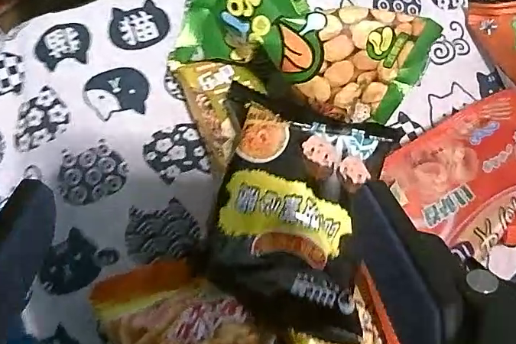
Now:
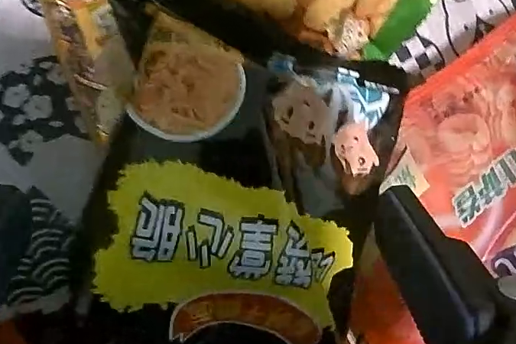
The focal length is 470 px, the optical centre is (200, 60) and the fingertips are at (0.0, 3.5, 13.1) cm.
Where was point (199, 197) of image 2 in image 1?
[266, 185]
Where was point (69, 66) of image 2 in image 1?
[207, 127]
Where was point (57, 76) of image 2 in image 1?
[190, 135]
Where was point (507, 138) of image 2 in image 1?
[459, 178]
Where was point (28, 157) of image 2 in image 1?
[171, 180]
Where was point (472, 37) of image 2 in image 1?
[445, 119]
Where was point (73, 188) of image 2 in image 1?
[197, 199]
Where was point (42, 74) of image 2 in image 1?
[180, 134]
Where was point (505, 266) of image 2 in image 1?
[457, 253]
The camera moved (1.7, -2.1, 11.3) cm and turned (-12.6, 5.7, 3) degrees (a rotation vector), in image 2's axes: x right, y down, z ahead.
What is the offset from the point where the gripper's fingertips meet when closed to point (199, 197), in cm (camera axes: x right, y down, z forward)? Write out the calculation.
Match in image 1: (266, 185)
Lens distortion: small
Corrected for the turn = (266, 185) rotated by (12.6, -5.7, -3) degrees = (221, 76)
Shift in y = 76 - 197 = -121 px
Pixels from centre = 76 - 60 = 16 px
Depth = (focal length × move down - pixels from centre × move ahead) / shift = (470 × (-2.1) - 16 × 11.3) / (-121) = (-987 - 180.8) / (-121) = -1167.8 / (-121) = 9.7 cm
Right of the camera = (x - centre x) × depth / focal length = (199 - 200) × 9.7 / 470 = 0.0 cm
Down from the camera = (y - centre y) × depth / focal length = (197 - 60) × 9.7 / 470 = 2.8 cm
Offset = (right, down, depth) - fingertips = (0.0, 2.8, 9.7) - (0.0, 3.5, 13.1) = (0.0, -0.7, -3.4) cm
Is that point where the fingertips would close? maybe
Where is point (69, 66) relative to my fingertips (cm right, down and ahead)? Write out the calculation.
Match in image 1: (207, 127)
Lens distortion: small
Corrected for the turn = (207, 127) rotated by (12.6, -5.7, -3) degrees = (161, 24)
Shift in x = 161 - 69 = 92 px
Pixels from centre = 161 - 200 = -39 px
Depth = (focal length × move right - pixels from centre × move ahead) / shift = (470 × 1.7 - (-39) × 11.3) / 92 = (799 - (-440.7)) / 92 = 1239.7 / 92 = 13.5 cm
Right of the camera = (x - centre x) × depth / focal length = (69 - 200) × 13.5 / 470 = -3.8 cm
Down from the camera = (y - centre y) × depth / focal length = (66 - 60) × 13.5 / 470 = 0.2 cm
Offset = (right, down, depth) - fingertips = (-3.8, 0.2, 13.5) - (0.0, 3.5, 13.1) = (-3.8, -3.3, 0.4) cm
Is that point where the fingertips would close? no
